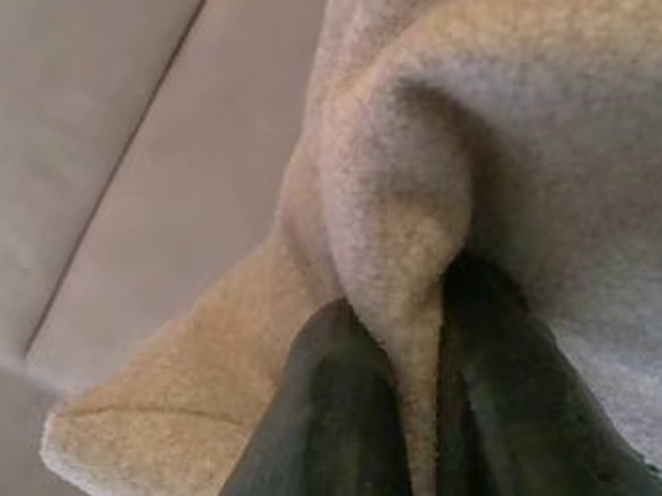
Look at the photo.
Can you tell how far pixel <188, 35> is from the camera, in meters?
0.878
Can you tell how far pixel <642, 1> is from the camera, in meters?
0.068
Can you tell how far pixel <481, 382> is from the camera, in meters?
0.071
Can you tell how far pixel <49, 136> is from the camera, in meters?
0.863
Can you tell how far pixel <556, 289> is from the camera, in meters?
0.085
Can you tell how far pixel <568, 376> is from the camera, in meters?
0.071
